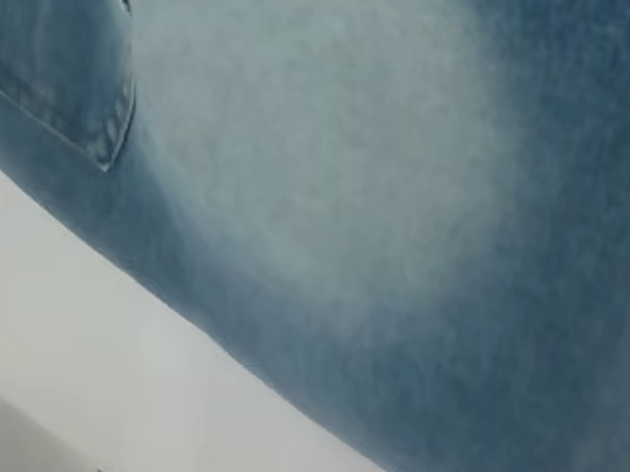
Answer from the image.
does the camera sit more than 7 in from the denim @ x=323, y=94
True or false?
true
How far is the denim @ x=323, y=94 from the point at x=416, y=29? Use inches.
Around 1.1 in, point to point.
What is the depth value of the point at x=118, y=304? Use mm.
The camera is 375 mm from the point at x=118, y=304.
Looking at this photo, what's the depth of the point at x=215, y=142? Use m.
Approximately 0.265 m.
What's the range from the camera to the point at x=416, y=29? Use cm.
It's roughly 21.7 cm from the lens.
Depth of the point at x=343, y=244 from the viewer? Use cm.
24.4 cm or so.
